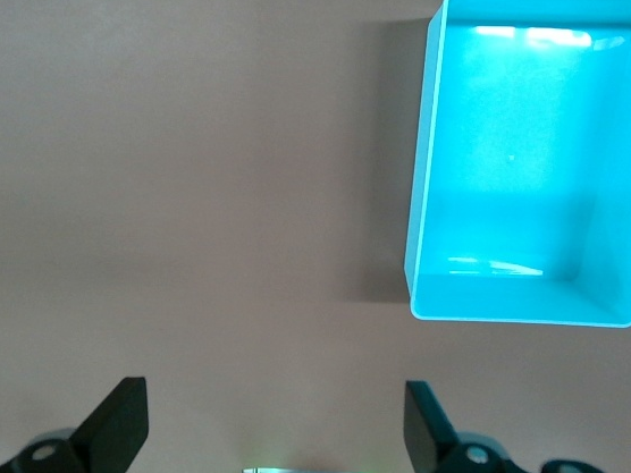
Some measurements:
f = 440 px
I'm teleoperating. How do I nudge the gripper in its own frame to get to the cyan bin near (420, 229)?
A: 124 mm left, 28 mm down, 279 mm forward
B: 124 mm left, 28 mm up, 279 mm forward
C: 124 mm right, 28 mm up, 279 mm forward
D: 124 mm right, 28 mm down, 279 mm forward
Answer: C: 124 mm right, 28 mm up, 279 mm forward
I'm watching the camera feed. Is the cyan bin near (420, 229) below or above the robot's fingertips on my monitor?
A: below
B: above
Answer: B: above
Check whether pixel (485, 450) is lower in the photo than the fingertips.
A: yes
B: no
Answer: A: yes
